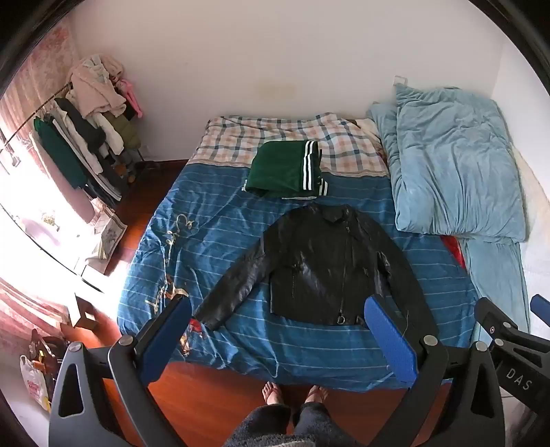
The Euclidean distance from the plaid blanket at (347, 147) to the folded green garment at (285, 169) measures 51.4 centimeters.
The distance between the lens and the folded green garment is 85.6 centimeters.
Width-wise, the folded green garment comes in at 30.5 centimeters.
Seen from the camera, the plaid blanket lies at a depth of 111.4 centimeters.
